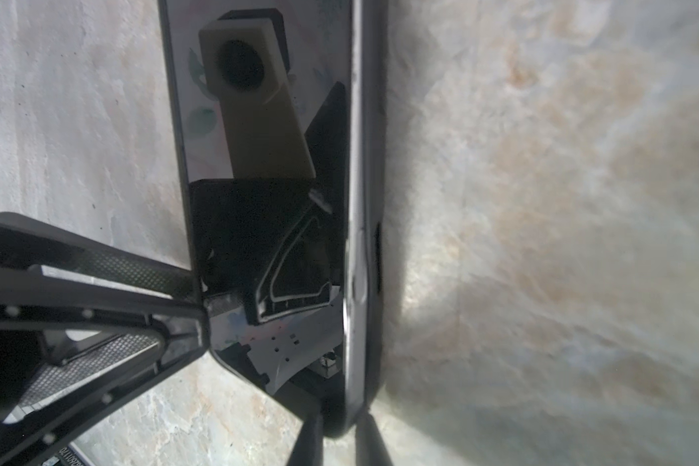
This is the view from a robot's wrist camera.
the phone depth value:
100 mm.
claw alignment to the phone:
17 mm left; 25 mm up.
